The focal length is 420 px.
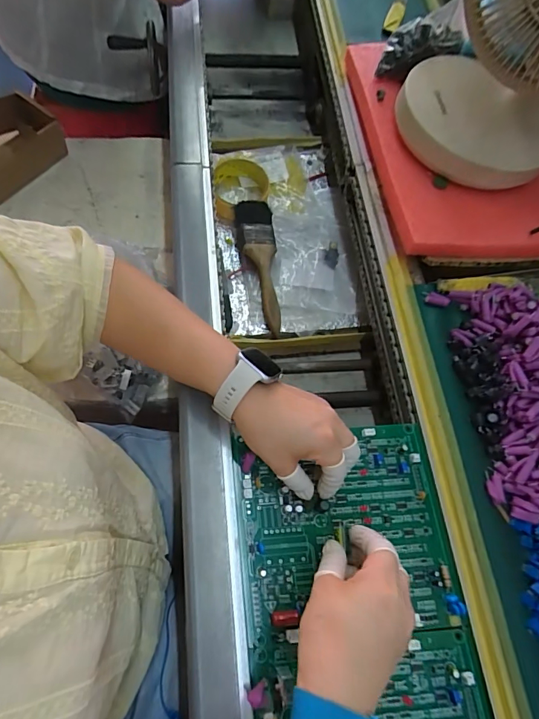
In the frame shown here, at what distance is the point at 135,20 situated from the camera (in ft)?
2.604

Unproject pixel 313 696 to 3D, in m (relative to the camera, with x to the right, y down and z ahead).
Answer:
(0.025, 0.202, 0.241)

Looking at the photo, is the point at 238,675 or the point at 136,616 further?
the point at 136,616

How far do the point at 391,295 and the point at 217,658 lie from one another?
397 millimetres

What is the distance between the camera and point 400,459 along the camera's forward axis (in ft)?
1.367

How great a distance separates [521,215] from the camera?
51.5 cm

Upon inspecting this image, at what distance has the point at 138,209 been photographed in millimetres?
786

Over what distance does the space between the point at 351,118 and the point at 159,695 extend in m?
0.743

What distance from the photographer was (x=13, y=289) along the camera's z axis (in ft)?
0.931

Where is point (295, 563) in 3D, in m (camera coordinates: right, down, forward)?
(0.020, 0.182, 0.363)

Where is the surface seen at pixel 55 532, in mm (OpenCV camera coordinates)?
(-140, 113, 249)

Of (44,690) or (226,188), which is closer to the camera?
(44,690)

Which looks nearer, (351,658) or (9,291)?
(351,658)

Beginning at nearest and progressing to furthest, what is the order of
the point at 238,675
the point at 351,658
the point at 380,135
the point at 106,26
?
the point at 351,658
the point at 238,675
the point at 380,135
the point at 106,26

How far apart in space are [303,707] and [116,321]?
308 mm

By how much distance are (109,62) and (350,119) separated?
1.736 ft

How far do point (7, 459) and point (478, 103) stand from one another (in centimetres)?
60.0

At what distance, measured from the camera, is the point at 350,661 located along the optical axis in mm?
251

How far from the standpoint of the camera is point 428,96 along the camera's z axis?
0.523 meters

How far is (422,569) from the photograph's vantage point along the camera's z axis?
1.234ft

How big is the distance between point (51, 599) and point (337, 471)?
8.86 inches

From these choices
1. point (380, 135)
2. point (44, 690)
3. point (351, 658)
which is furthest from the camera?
point (380, 135)

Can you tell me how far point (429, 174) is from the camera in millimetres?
532
